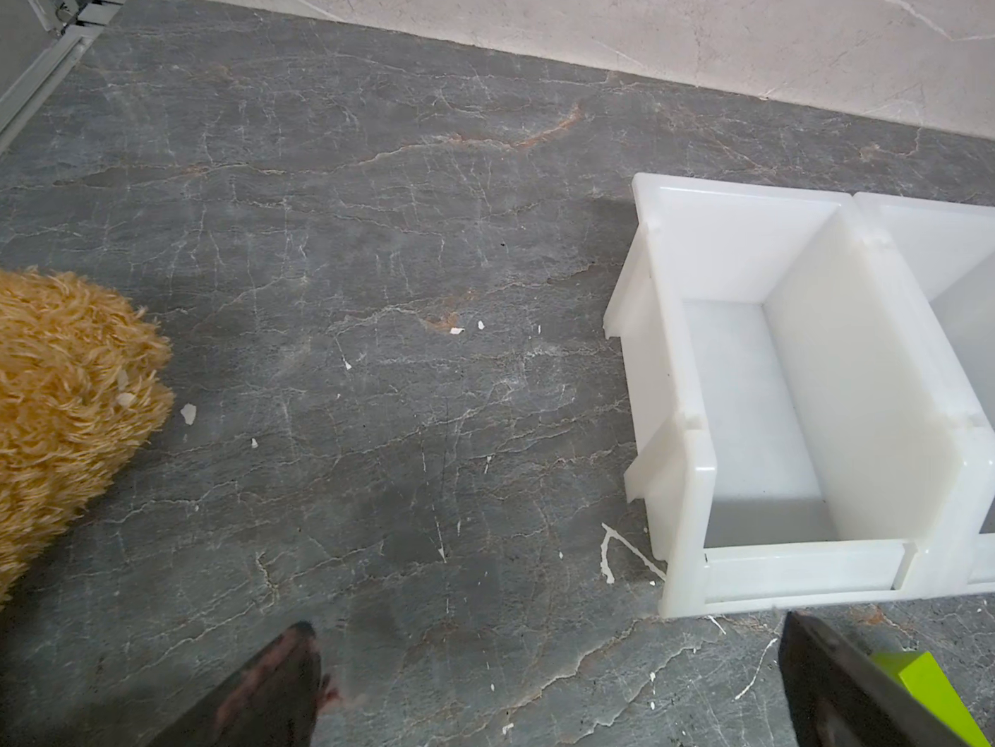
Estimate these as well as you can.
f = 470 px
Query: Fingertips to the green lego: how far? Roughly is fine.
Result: Looks like 0.18 metres.
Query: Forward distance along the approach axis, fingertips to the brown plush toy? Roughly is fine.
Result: Around 0.06 metres to go.
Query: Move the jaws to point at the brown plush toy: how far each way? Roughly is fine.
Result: Approximately 0.16 metres left and 0.02 metres up.
